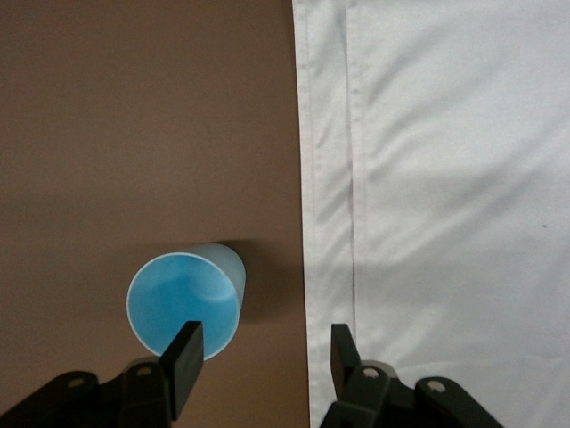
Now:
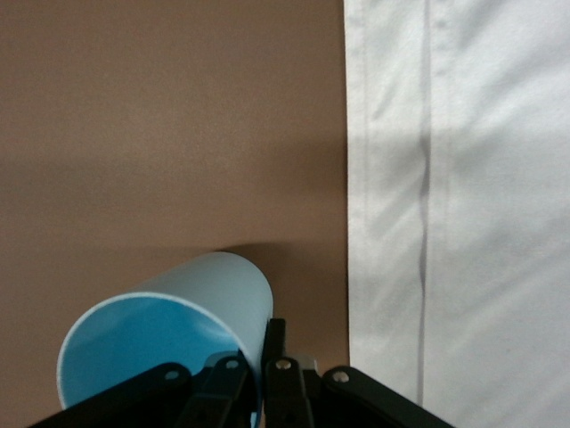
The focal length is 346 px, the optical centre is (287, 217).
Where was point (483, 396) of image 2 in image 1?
[396, 336]
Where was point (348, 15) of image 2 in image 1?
[299, 84]
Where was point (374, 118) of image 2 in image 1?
[317, 147]
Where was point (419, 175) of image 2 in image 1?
[347, 183]
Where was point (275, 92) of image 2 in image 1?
[254, 130]
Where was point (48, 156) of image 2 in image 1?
[104, 170]
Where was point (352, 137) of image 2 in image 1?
[303, 159]
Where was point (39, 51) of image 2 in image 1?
[104, 103]
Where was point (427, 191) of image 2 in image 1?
[352, 194]
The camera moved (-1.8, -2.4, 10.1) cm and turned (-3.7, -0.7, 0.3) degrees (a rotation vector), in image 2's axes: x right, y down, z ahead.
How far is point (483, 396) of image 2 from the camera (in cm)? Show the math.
Same point in image 1: (396, 336)
Lens distortion: small
Corrected for the turn = (396, 336) rotated by (3.7, 0.7, -0.3) degrees = (399, 311)
Shift in y = 311 − 396 = -85 px
Pixels from centre = 311 − 217 = 94 px
Depth = (focal length × move down − pixels from centre × move ahead) / shift = (346 × (-2.4) − 94 × 10.1) / (-85) = (-830.4 − 949.4) / (-85) = -1779.8 / (-85) = 20.9 cm
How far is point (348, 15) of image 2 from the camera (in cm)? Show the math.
Same point in image 1: (299, 84)
Lens distortion: small
Corrected for the turn = (299, 84) rotated by (3.7, 0.7, -0.3) degrees = (303, 58)
Shift in x = 303 − 348 = -45 px
Pixels from centre = 303 − 287 = 16 px
Depth = (focal length × move right − pixels from centre × move ahead) / shift = (346 × (-1.8) − 16 × 10.1) / (-45) = (-622.8 − 161.6) / (-45) = -784.4 / (-45) = 17.4 cm
